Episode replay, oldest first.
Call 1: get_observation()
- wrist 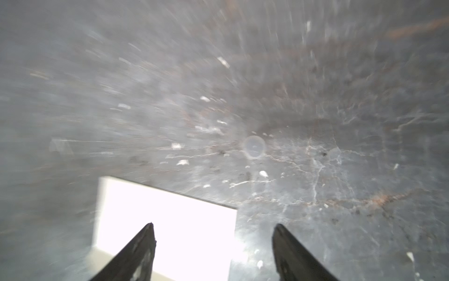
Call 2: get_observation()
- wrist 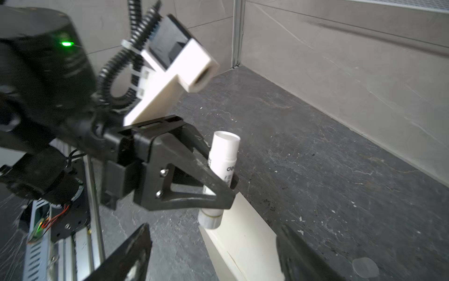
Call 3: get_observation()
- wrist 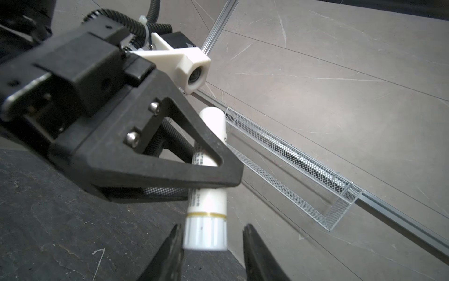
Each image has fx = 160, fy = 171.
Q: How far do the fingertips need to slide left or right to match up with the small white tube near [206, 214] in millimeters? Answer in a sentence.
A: Measured sideways from the fingers, the position of the small white tube near [206, 214] is 4mm left.
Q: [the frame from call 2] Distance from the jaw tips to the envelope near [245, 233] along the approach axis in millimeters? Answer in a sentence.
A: Along the gripper's pointing direction, the envelope near [245, 233] lies ahead of the fingertips by 146mm.
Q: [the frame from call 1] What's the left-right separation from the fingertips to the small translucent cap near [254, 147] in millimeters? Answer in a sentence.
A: Seen from the wrist camera, the small translucent cap near [254, 147] is offset from the fingertips by 53mm right.
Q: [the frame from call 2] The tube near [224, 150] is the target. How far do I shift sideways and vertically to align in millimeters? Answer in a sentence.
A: For the TCP to aim directly at the tube near [224, 150], the required in-plane correction is 10mm right and 21mm up.
